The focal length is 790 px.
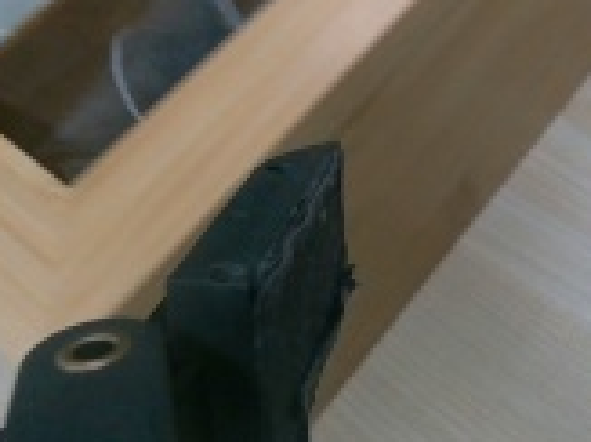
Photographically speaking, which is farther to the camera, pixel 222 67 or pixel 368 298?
pixel 368 298

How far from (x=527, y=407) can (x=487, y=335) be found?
0.02m

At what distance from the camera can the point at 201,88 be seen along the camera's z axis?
0.470 feet

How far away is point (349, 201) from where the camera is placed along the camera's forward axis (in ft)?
0.52

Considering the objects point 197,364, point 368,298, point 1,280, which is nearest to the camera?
point 197,364

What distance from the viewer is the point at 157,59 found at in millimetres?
192

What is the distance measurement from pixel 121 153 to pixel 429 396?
0.10 meters

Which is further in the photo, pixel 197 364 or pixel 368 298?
pixel 368 298

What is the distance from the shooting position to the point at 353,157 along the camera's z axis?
15.2 centimetres

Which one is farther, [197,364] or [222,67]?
[222,67]

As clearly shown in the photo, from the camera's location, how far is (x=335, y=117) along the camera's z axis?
141mm

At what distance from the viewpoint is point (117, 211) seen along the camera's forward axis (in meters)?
0.14

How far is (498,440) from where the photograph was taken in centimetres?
18.2

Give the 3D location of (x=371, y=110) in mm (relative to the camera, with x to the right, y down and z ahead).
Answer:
(14, -21, 148)

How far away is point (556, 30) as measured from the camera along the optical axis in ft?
0.62

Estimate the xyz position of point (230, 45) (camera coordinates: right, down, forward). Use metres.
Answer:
(-0.011, -0.032, 0.146)

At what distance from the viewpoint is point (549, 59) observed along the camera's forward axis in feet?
0.64

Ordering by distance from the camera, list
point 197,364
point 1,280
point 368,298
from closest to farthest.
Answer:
1. point 197,364
2. point 1,280
3. point 368,298

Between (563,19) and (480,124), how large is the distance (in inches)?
1.47

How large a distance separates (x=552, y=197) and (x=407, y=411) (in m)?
0.07

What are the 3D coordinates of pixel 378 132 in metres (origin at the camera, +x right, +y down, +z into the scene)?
(0.016, -0.017, 0.154)

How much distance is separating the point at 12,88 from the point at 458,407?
12.3cm

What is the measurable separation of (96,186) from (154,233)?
0.01 meters
